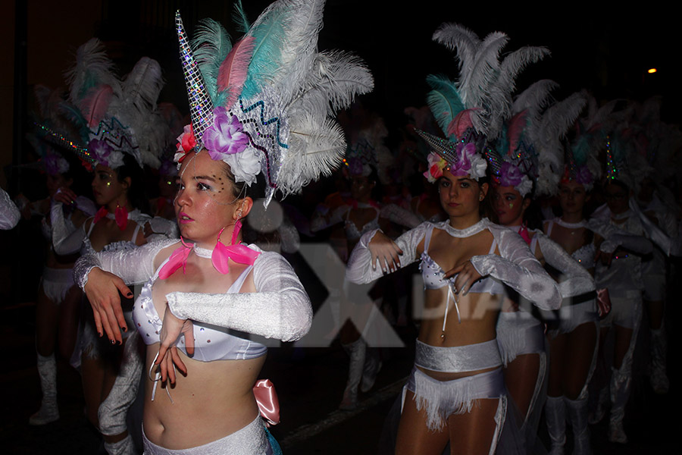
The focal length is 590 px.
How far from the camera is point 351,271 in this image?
3.58m

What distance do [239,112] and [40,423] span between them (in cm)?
405

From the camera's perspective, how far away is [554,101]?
4.84 metres

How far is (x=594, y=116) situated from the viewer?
18.3 feet

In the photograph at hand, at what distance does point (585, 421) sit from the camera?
441 cm

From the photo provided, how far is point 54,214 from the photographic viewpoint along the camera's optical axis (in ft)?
14.5

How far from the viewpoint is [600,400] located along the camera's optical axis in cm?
568

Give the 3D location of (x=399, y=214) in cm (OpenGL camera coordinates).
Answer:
(66, 15, -658)

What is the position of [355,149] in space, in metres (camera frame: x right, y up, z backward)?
(0.18, 0.96, -7.22)

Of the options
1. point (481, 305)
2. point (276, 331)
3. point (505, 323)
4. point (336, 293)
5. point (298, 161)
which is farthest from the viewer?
point (336, 293)

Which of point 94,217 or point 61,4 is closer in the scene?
point 94,217

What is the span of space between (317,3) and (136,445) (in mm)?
2770

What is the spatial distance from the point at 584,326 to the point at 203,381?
3459 mm

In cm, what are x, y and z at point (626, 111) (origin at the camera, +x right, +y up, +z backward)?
(303, 123, -623)

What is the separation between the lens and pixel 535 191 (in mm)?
4484

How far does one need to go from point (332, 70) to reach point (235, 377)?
1430mm

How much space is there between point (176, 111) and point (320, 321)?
4.09 metres

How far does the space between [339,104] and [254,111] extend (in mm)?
513

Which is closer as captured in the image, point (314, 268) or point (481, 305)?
point (481, 305)

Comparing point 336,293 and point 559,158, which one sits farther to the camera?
point 336,293

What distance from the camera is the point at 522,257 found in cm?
329

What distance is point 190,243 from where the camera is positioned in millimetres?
2492

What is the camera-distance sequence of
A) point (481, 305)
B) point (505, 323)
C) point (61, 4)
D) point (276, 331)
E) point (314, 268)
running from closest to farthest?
point (276, 331) → point (481, 305) → point (505, 323) → point (61, 4) → point (314, 268)
